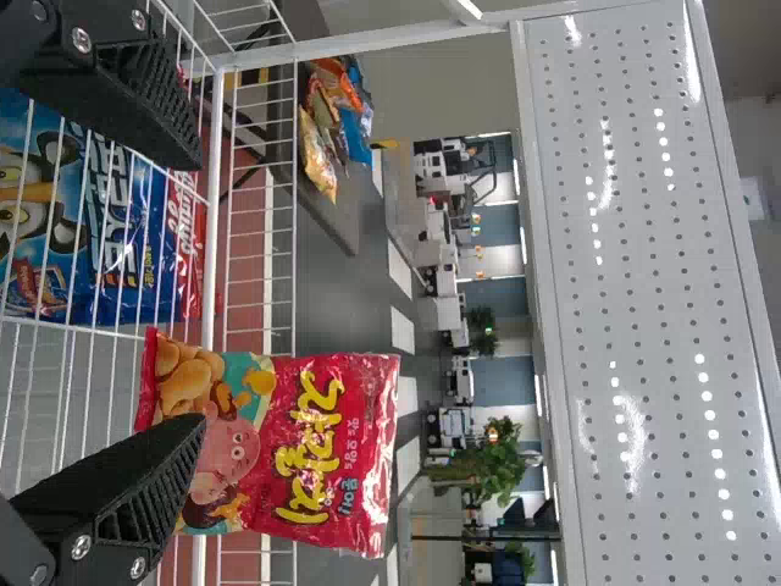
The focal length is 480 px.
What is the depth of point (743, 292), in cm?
41.9
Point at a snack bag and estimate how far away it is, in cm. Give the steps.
Pixel: (297, 458)
Opposite edges: (255, 530), (274, 358)
Size in pixels = √((274 − 255)² + (530 − 358)²) = 173 px
Physical size ≈ 14.1 cm
Distance = focal length × physical size ÷ size in pixels = 480 × 14.1 ÷ 173 = 39.1 cm
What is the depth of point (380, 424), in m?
0.439
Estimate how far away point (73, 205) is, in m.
0.440
